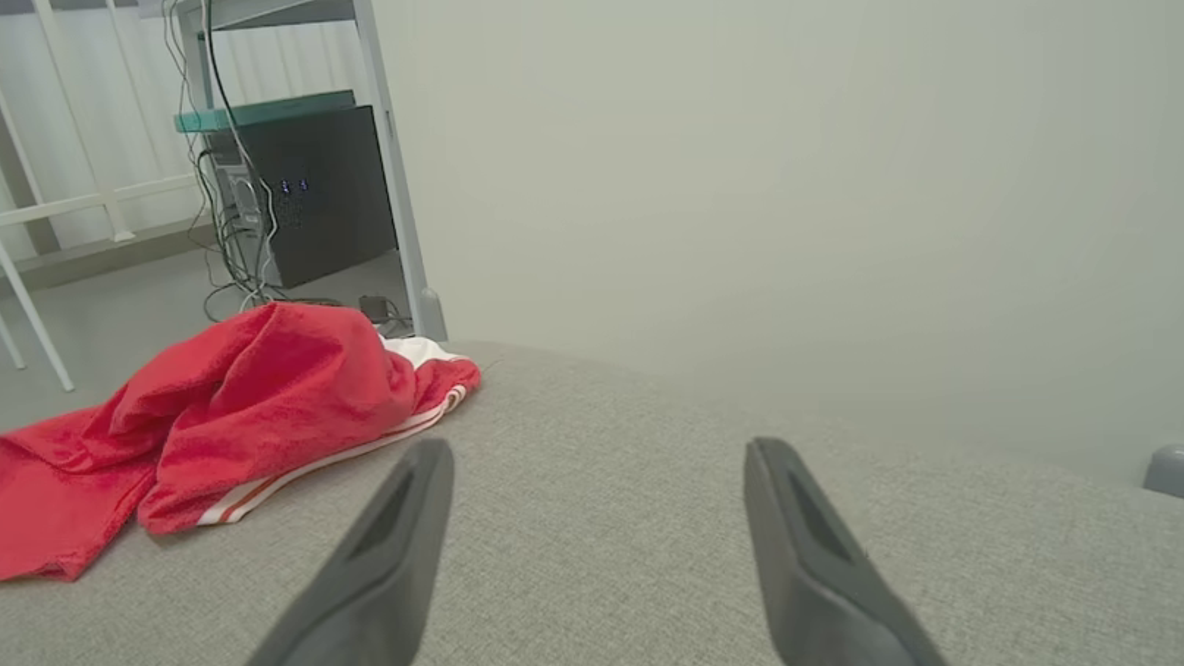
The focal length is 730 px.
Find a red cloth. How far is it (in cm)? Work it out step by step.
Pixel: (280, 390)
Edges: (154, 358), (233, 520)
Apparent span = √((233 − 154)² + (520 − 358)²) = 180 px
Real span ≈ 9.2 cm
Depth = focal length × real span ÷ apparent span = 730 × 9.2 ÷ 180 = 37.3 cm
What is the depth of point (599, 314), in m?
0.912
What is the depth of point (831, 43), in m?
0.610
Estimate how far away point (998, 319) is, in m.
0.609
